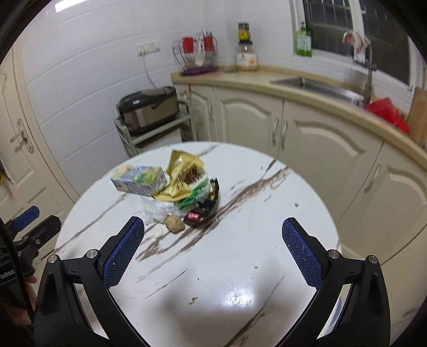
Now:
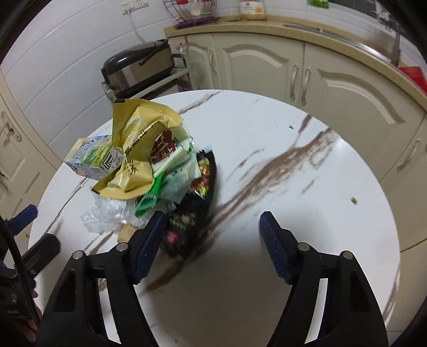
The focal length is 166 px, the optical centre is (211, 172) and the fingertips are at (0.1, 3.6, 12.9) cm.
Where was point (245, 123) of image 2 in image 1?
[234, 166]
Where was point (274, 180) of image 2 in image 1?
[249, 195]
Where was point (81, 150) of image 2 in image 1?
[129, 173]
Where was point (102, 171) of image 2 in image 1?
[151, 187]
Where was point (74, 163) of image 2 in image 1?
[124, 181]
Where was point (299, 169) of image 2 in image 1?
[263, 190]
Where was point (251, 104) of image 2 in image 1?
[239, 153]
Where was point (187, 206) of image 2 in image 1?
[206, 204]
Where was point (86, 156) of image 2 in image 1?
[137, 177]
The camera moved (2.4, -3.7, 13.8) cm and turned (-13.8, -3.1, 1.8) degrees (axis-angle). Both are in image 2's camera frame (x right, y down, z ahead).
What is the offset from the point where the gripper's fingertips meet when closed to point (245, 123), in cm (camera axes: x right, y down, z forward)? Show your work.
Same point in image 1: (234, 166)
Lens distortion: small
Corrected for the turn = (234, 166) rotated by (13.8, 3.1, -1.8) degrees = (244, 124)
Disparity in x = 244 - 245 = -1 px, too small to triangulate
Depth ≈ 19.3 cm
Right of the camera ≈ 4.0 cm
Down from the camera ≈ -5.9 cm
Offset = (right, down, depth) - fingertips = (4.0, -5.9, 19.3) - (0.1, 3.6, 12.9) = (3.9, -9.5, 6.4) cm
If I closed now, would that point be between the fingertips? no
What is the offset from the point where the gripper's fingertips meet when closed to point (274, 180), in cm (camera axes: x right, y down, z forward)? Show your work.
Same point in image 1: (249, 195)
Lens distortion: too large to triangulate
Depth ≈ 14.2 cm
Right of the camera ≈ 5.7 cm
Down from the camera ≈ 0.7 cm
Offset = (right, down, depth) - fingertips = (5.7, 0.7, 14.2) - (0.1, 3.6, 12.9) = (5.6, -2.9, 1.3) cm
If I closed now, would that point be between the fingertips? no
